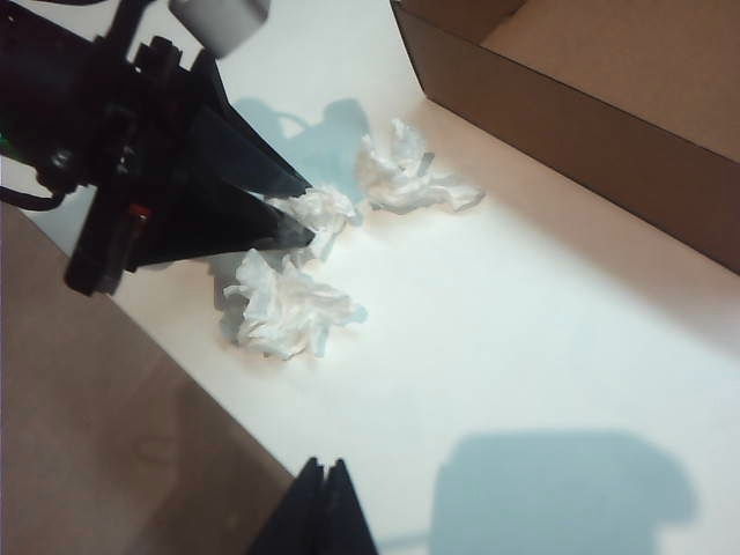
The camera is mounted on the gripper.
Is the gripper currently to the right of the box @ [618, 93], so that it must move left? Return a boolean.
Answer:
false
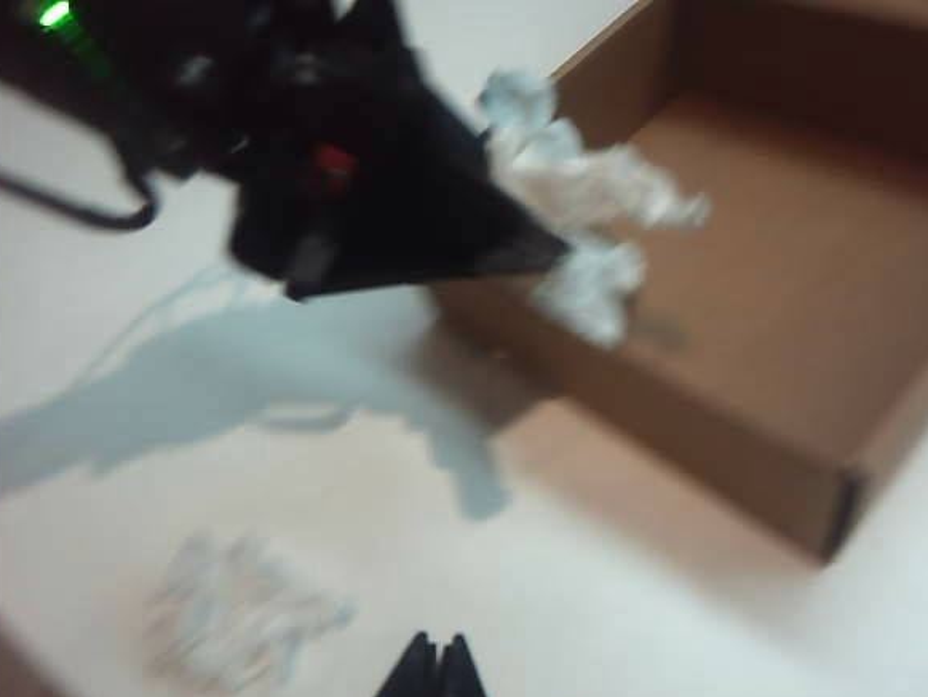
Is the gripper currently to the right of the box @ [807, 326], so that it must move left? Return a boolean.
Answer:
false
